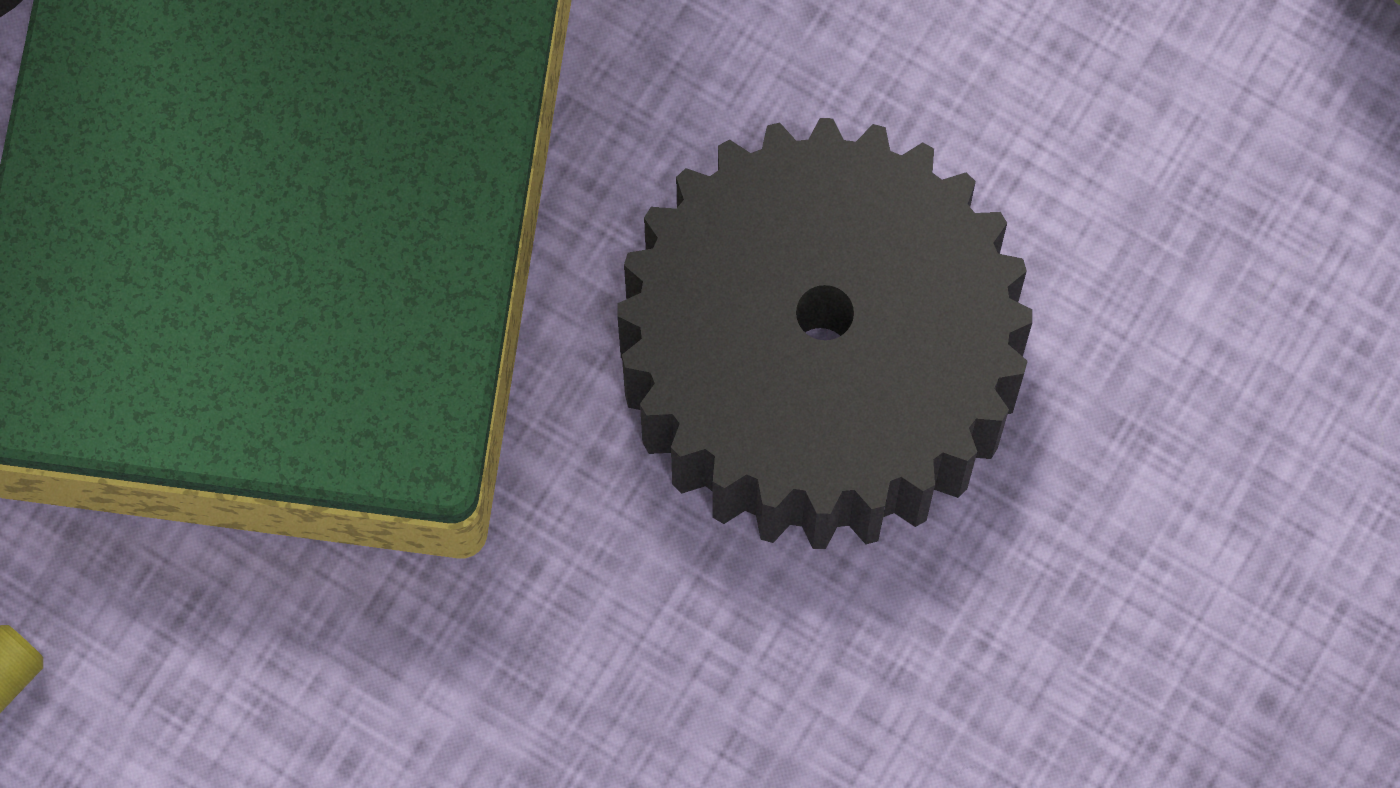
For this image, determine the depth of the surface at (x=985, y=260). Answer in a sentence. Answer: The estimated depth of the surface at (x=985, y=260) from the camera is 470 mm.
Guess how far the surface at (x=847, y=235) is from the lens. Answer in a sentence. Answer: The camera is separated from the surface at (x=847, y=235) by 471 mm.
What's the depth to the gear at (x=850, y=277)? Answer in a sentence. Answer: From the lens, the gear at (x=850, y=277) is about 469 mm away.
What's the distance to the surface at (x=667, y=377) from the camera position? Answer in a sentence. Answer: From the viewpoint of this photo, the surface at (x=667, y=377) is 465 mm away.
